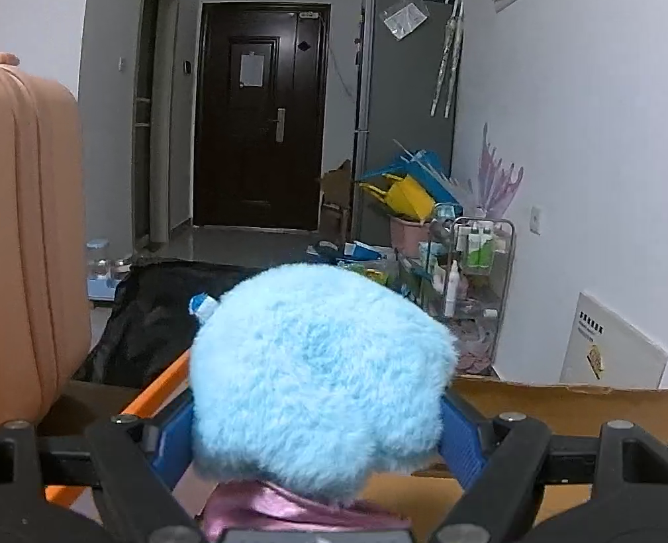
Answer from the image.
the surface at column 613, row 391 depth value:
10.1 in
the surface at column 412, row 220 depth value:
93.6 in
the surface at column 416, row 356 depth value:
5.5 in
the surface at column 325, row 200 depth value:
170.9 in
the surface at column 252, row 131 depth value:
172.0 in
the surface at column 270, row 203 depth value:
179.7 in
